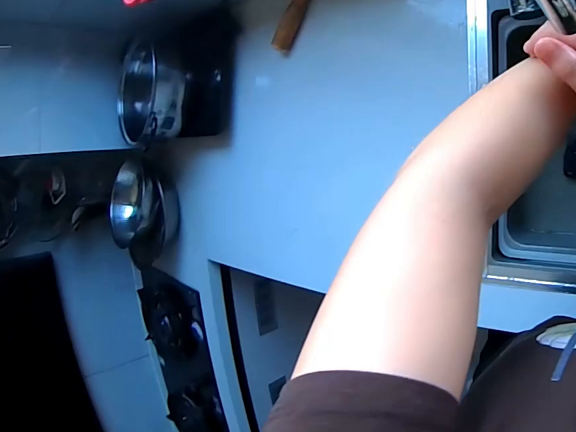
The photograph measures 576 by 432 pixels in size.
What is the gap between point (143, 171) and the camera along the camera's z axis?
41.32 inches

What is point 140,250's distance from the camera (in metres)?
1.157

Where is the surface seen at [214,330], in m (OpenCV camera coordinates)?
(-0.222, 0.312, 1.114)

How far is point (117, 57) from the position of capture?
3.186ft

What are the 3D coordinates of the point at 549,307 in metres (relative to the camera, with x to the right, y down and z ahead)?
(0.302, 0.117, 0.407)

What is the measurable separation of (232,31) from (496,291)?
0.744 metres

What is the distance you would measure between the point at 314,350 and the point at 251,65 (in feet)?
2.459

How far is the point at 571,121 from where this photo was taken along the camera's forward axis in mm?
231

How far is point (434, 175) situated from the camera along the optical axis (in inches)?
8.53

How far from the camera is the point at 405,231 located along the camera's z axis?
208mm

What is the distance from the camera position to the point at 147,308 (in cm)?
136.6

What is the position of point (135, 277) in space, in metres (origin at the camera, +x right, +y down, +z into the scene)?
(-0.604, 0.232, 1.499)

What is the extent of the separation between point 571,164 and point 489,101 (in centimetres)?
38.8

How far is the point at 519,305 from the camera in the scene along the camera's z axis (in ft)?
1.401

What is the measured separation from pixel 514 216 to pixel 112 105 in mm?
978

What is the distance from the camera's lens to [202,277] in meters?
1.101
